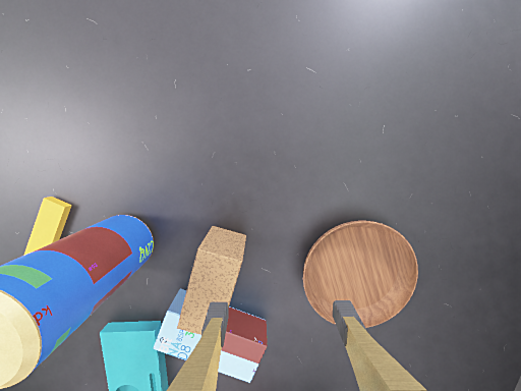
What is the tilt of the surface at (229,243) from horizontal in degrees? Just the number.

90

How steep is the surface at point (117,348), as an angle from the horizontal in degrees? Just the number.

0

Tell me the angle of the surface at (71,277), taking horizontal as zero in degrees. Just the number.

90

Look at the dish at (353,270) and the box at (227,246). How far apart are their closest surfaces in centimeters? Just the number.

6

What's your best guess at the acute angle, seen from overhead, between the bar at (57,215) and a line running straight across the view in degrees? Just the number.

64

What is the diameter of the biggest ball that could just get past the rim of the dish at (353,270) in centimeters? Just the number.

10

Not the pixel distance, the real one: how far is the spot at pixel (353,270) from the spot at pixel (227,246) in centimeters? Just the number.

13

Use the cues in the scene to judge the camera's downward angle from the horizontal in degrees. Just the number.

80

